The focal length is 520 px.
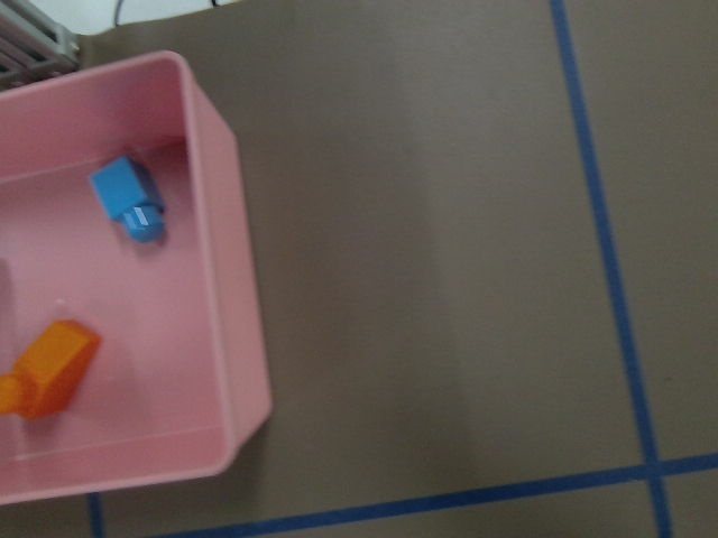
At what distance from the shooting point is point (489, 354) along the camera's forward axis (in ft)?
1.179

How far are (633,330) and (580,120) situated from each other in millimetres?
150

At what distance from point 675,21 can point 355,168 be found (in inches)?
9.81

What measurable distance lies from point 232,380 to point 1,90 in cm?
32.1

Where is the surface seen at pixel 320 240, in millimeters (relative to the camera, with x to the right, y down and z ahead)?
(-29, -20, 380)

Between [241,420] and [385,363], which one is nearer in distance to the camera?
[241,420]

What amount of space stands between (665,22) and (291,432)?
394mm

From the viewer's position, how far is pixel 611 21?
14.58 inches

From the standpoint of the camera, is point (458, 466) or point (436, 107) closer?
point (458, 466)

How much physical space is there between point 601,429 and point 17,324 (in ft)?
1.436

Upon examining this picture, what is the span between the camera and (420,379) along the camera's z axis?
0.363 meters

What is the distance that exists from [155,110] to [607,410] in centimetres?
36.6

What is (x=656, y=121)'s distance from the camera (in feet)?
1.181

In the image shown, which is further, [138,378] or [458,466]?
[138,378]

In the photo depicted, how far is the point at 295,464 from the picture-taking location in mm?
368

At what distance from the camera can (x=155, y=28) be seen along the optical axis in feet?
1.355

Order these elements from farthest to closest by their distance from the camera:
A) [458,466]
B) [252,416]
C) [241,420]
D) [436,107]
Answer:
1. [436,107]
2. [458,466]
3. [252,416]
4. [241,420]

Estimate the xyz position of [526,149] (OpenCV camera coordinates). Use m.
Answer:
(0.118, -0.084, 0.369)

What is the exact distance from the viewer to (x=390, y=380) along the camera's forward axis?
0.365 meters

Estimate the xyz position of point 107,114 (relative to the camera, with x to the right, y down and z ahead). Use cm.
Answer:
(-17.0, -10.2, 34.8)

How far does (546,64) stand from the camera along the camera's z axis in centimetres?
37.3

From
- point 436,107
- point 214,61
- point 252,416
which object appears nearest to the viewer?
point 252,416

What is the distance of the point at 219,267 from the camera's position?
30.3cm
